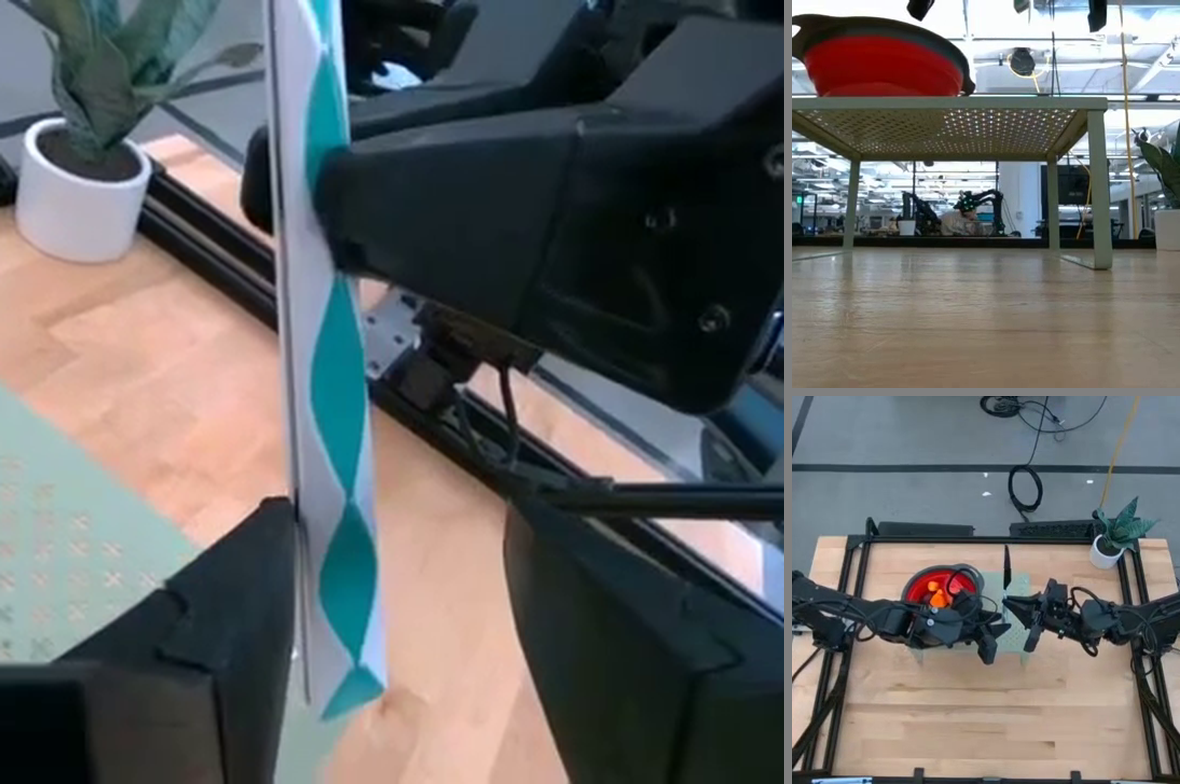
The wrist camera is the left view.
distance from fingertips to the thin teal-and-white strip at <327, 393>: 1 inch.
